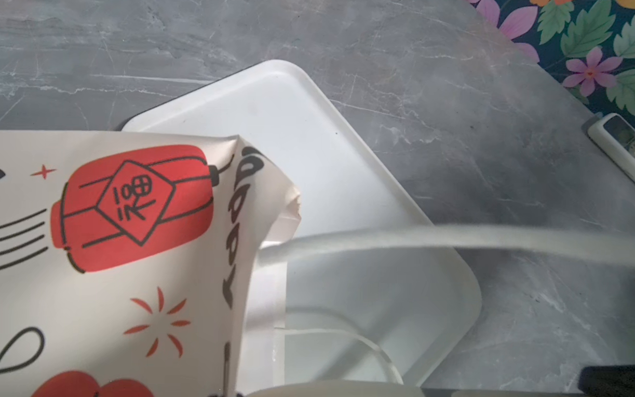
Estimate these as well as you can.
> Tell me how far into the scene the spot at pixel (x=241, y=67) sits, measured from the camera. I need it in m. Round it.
0.38 m
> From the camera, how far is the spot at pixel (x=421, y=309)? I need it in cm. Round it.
34 cm
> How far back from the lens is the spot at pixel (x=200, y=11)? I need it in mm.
398 mm
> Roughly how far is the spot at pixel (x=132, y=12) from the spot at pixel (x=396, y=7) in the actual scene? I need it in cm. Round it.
36 cm
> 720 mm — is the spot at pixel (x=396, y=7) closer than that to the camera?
Yes
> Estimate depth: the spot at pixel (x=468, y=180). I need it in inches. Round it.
17 in
